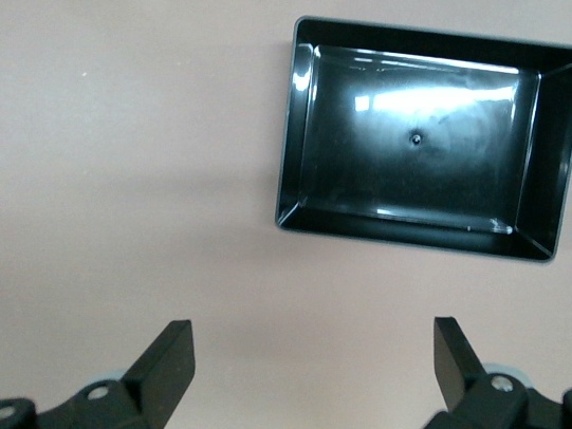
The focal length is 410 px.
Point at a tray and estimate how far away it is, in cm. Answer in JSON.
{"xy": [428, 138], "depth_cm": 54.4}
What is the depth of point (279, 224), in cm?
49.9
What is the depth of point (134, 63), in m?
0.56
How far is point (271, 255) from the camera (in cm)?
58.1
